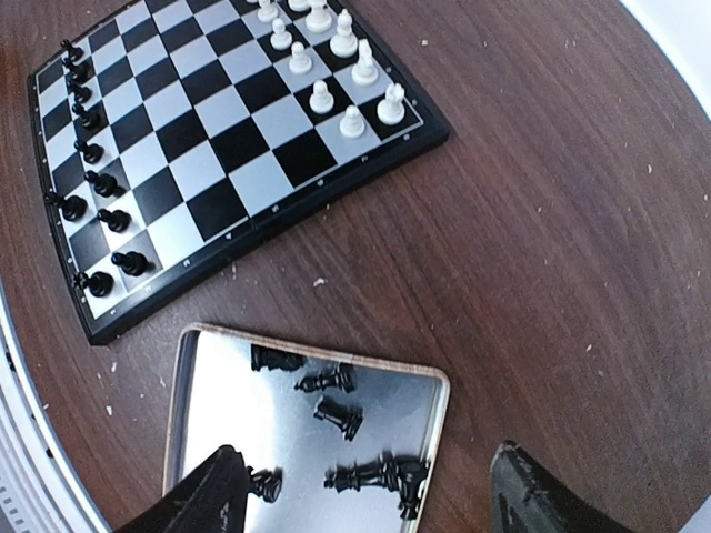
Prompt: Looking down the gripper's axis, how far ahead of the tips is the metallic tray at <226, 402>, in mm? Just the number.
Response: 102

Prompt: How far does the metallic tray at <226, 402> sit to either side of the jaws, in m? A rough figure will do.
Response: left 0.09

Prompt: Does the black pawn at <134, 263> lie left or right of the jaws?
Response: left

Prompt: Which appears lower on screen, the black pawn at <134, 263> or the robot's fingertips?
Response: the robot's fingertips

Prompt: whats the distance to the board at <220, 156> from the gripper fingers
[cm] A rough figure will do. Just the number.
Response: 20

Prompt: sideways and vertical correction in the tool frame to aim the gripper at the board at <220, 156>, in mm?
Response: left 93, up 60

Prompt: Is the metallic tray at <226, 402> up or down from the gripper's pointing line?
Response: down

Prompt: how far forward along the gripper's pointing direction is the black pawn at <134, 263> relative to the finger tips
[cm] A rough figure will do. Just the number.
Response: 13

